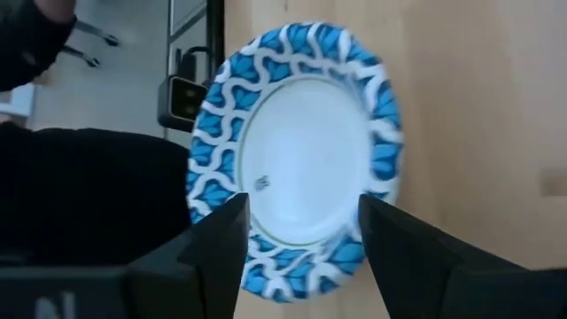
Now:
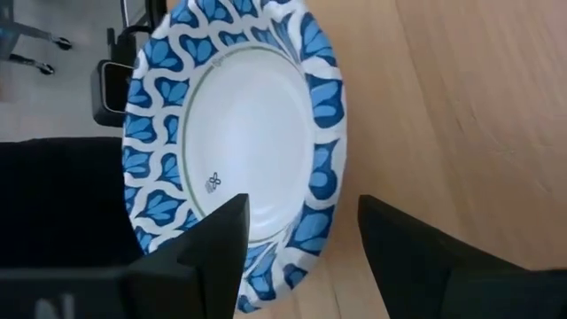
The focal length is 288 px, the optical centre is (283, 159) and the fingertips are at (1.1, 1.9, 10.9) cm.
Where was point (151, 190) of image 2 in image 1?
[209, 178]
